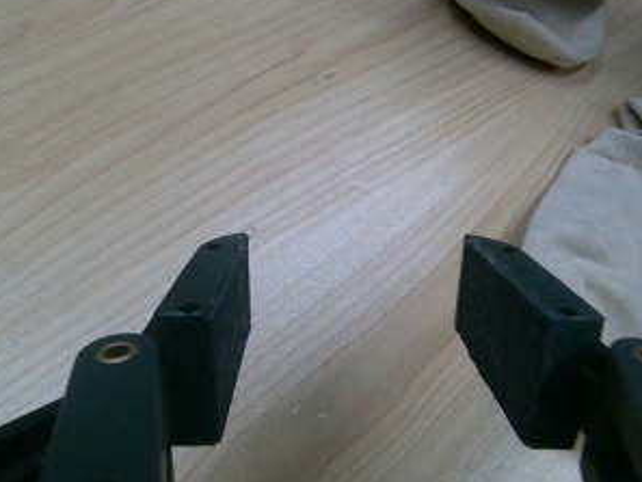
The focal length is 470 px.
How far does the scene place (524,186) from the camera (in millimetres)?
185

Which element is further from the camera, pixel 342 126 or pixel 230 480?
pixel 342 126

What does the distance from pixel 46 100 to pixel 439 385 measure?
0.619ft

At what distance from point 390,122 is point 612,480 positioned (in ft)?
0.52

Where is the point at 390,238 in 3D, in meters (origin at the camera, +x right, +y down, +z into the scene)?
(0.024, -0.001, 0.167)

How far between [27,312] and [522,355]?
0.14m

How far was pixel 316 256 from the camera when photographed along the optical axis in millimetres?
161

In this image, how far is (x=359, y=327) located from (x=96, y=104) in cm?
14.2

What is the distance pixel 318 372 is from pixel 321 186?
71mm

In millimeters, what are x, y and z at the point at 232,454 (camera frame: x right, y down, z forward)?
(-24, 58, 125)

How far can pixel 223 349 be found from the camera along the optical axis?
0.08m

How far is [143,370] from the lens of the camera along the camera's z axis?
0.06 metres

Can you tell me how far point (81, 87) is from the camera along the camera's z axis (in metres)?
0.20

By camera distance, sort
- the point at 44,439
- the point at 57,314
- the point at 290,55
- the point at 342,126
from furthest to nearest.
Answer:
the point at 290,55
the point at 342,126
the point at 57,314
the point at 44,439

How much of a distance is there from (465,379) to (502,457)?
2.3cm

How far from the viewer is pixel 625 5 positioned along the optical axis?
0.864ft

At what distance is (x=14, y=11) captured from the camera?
0.22m

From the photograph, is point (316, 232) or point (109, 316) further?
point (316, 232)

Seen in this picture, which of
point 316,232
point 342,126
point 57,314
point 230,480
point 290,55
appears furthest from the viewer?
point 290,55

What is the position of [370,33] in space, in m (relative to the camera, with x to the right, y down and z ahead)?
(0.024, -0.103, 0.233)

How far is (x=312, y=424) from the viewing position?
0.13 m

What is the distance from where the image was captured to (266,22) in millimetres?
232

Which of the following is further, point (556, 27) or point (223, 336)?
point (556, 27)
